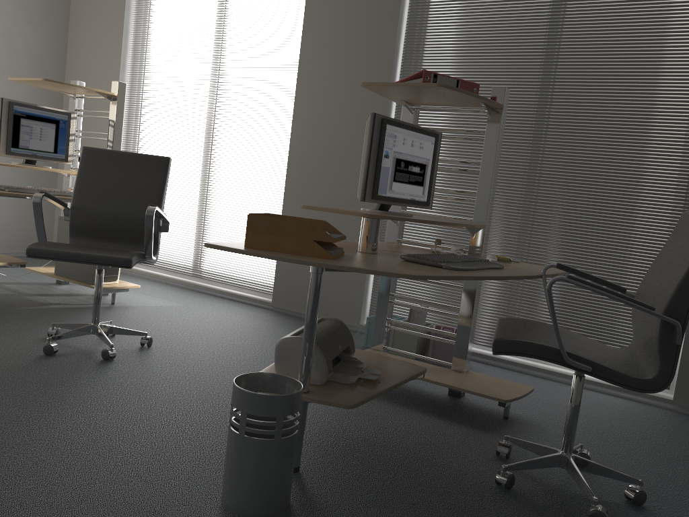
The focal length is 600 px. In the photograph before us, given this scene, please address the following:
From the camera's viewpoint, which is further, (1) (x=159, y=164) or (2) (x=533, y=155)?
(2) (x=533, y=155)

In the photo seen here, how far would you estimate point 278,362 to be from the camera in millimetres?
2093

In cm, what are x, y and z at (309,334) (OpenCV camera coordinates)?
(-11, 25, 197)

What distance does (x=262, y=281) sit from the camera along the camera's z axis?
4.83m

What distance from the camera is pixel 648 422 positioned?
3035 mm

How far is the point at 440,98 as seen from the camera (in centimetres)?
282

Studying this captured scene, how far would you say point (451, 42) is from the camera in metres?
3.97

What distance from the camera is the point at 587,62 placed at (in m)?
3.56

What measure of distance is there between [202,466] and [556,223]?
261 centimetres

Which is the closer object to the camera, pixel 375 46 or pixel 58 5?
pixel 375 46

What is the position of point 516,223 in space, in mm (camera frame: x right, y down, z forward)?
(1092, -220, 3789)

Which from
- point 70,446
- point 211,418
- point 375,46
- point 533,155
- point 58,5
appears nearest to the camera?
point 70,446

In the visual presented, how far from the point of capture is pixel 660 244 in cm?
339

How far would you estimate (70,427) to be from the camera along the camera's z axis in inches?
85.0

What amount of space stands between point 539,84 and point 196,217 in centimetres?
309

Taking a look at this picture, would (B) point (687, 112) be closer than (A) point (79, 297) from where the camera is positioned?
Yes

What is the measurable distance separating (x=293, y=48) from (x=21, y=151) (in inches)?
81.8

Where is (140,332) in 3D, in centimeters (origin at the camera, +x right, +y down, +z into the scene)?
(-111, 40, 324)

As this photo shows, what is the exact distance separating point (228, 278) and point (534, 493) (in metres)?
3.52

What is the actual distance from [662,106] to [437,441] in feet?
7.67

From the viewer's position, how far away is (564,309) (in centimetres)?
366

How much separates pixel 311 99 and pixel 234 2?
1.33 m

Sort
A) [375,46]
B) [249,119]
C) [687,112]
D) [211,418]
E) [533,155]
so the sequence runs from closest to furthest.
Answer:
1. [211,418]
2. [687,112]
3. [533,155]
4. [375,46]
5. [249,119]
